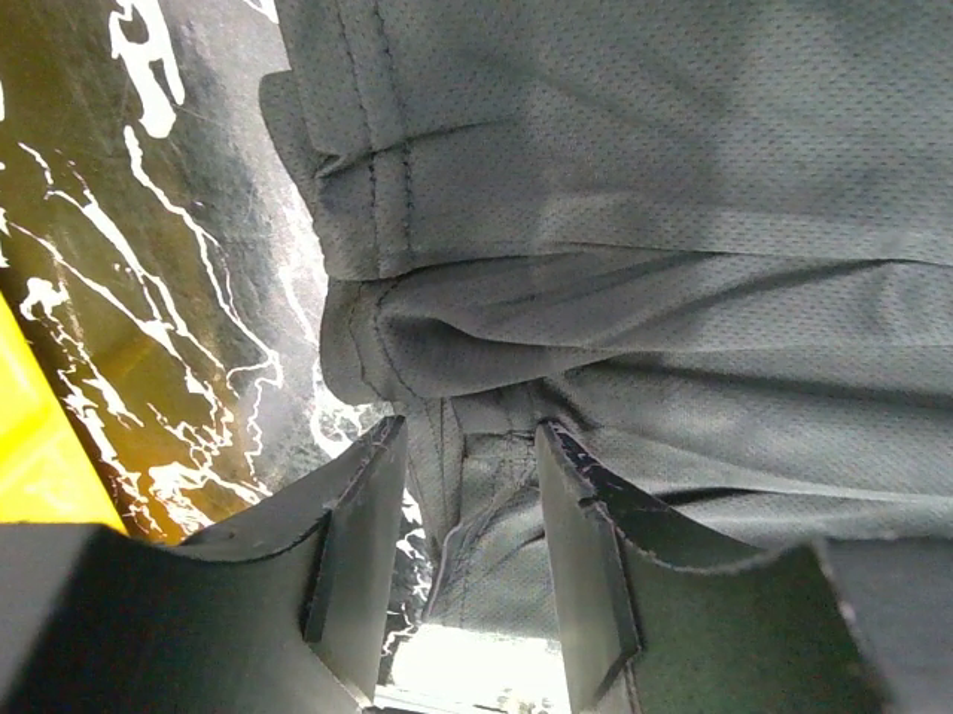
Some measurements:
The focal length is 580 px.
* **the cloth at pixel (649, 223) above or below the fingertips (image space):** Above
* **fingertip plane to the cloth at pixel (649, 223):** 1.2 centimetres
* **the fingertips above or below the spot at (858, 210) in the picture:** Below
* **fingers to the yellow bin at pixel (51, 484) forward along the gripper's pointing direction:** 0.8 centimetres
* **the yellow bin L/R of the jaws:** Left
